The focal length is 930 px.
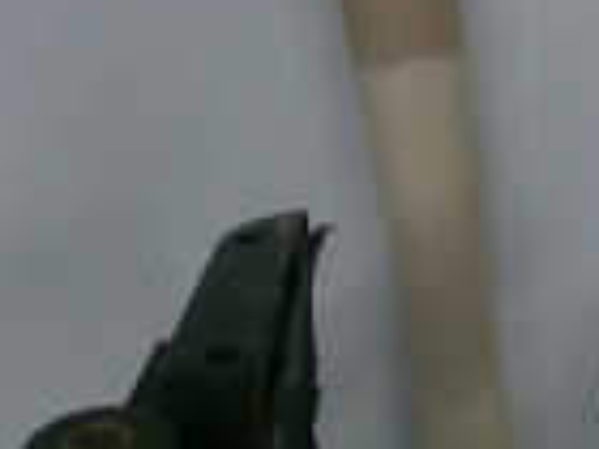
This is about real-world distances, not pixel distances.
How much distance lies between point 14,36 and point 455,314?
0.259 feet

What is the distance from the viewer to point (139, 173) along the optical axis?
0.142 metres

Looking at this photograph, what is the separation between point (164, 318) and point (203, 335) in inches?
2.39

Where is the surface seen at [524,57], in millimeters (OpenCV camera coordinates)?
(34, -25, 137)

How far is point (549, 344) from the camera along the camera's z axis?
0.438 ft

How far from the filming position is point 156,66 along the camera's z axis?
144mm

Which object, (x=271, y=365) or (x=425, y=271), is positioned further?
(x=425, y=271)

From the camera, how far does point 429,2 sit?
5.44 inches

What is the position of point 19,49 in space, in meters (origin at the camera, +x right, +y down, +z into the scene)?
(-0.042, -0.027, 0.146)

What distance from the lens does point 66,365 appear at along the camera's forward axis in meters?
0.141

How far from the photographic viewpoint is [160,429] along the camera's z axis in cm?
7.3

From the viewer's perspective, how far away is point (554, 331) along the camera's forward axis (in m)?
0.134

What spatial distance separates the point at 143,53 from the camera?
14.4 cm

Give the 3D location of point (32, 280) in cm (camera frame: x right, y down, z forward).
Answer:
(-3.9, 0.8, 14.3)

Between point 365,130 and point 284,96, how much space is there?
0.044ft

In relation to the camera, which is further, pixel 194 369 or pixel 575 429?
pixel 575 429

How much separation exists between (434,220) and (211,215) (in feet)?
0.109

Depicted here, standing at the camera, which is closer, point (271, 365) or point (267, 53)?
point (271, 365)

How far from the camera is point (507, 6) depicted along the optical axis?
138mm

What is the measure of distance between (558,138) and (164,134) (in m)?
0.059
